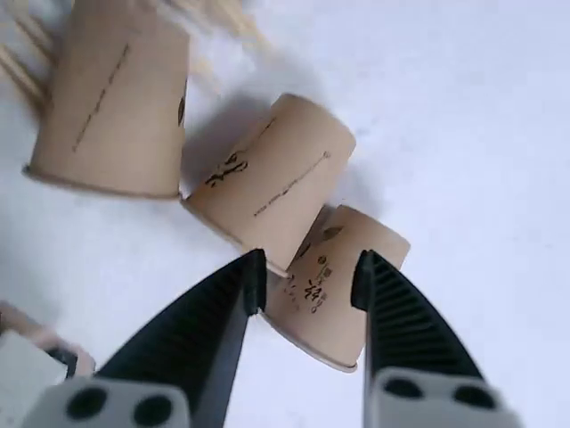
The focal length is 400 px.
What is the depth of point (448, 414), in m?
0.07
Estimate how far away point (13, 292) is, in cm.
24.4
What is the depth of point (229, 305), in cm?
10.8
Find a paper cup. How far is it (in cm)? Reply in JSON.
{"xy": [343, 285], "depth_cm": 23.1}
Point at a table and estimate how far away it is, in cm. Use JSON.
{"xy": [463, 107], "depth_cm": 29.5}
